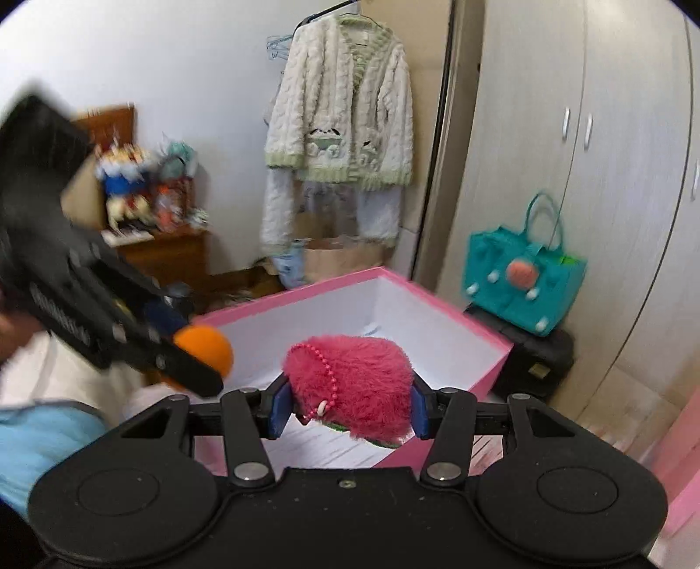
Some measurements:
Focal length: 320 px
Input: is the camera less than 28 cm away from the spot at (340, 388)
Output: Yep
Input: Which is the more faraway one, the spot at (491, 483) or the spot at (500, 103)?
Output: The spot at (500, 103) is the more distant one.
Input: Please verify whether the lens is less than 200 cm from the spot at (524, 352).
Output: Yep
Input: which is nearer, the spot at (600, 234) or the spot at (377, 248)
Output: The spot at (600, 234) is the nearer one.
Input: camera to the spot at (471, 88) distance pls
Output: It's roughly 97.1 cm from the lens.
